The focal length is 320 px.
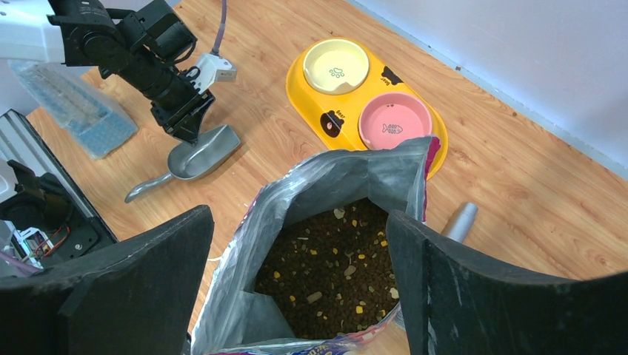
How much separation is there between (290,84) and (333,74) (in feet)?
0.297

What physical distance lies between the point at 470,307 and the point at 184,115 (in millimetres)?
532

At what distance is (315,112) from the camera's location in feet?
2.014

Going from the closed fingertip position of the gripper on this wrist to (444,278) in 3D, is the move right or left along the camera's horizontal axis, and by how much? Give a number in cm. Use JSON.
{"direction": "right", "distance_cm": 4.1}

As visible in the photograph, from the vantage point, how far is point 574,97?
0.541 m

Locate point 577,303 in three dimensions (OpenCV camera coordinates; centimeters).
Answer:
(3.8, 1.8, 4.5)

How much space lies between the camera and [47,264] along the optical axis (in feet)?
1.886

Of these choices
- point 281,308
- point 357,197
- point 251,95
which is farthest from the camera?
point 251,95

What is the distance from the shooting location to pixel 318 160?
0.940ft

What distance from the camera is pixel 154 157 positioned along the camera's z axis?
25.17 inches

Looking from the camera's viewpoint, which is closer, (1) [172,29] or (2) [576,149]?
(1) [172,29]

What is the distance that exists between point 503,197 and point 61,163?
34.12 inches

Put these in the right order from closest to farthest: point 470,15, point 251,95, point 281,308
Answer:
point 281,308 < point 470,15 < point 251,95

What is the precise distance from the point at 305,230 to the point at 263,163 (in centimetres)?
20.7

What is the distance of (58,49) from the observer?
0.356 metres

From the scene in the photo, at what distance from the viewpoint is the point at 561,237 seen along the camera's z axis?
523 millimetres

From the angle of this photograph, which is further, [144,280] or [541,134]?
[541,134]

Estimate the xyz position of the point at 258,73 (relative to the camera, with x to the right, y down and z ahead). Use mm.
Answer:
(-113, -223, 691)

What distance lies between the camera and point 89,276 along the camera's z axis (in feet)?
0.239

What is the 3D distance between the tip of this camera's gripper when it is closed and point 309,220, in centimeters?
31.2

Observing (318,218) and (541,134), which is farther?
(541,134)

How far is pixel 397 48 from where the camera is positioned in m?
0.685

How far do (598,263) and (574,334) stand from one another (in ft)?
2.083

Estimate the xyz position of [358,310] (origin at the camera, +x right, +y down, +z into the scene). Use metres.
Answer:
(0.062, 0.177, 0.417)

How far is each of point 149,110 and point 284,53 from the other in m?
0.318

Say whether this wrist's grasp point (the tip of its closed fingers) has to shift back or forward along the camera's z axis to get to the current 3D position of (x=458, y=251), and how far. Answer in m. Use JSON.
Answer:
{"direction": "back", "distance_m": 0.060}

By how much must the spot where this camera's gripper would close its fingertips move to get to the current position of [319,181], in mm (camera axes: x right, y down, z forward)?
(14, -13, 151)
